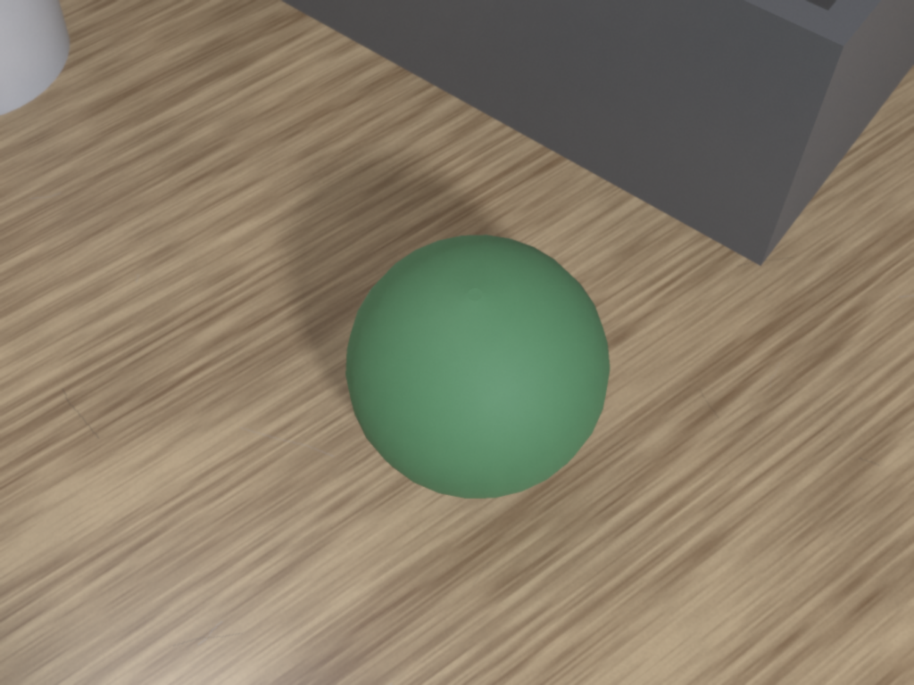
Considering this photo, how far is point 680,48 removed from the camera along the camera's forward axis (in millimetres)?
236

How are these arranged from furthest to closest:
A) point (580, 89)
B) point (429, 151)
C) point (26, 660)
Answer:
1. point (429, 151)
2. point (580, 89)
3. point (26, 660)

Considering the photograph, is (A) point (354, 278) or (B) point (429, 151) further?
(B) point (429, 151)

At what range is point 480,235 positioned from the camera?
223mm

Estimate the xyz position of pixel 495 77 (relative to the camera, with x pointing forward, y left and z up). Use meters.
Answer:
(0.287, -0.011, 0.072)

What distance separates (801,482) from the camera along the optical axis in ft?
0.795

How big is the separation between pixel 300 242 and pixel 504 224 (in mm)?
55

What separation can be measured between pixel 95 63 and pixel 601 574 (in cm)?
21.4

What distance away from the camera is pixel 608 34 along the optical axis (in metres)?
0.247

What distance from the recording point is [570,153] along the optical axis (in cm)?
29.1

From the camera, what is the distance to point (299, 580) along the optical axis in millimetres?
235

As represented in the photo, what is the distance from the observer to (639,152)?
271 millimetres

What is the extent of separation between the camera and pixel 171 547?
9.43 inches

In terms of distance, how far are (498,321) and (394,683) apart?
0.268 feet

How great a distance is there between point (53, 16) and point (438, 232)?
0.131 m

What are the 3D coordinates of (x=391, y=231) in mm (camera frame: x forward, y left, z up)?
(283, 18, 30)

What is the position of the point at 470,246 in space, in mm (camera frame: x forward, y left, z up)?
(214, -3, 20)

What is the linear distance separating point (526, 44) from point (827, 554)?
144 mm

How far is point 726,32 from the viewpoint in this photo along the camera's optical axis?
22.4 centimetres

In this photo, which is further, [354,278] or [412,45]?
[412,45]

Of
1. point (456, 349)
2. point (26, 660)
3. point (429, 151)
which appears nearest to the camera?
point (456, 349)

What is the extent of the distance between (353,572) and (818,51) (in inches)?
5.82

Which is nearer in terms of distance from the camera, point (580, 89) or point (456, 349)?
point (456, 349)
